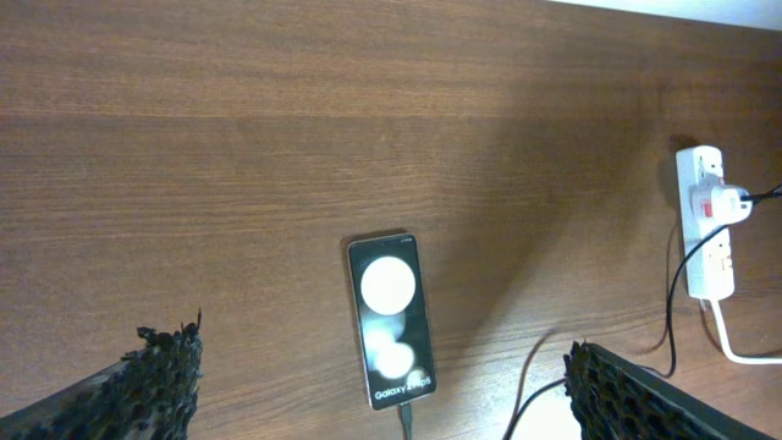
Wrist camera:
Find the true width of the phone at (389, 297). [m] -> About 0.070 m, judging by the image.
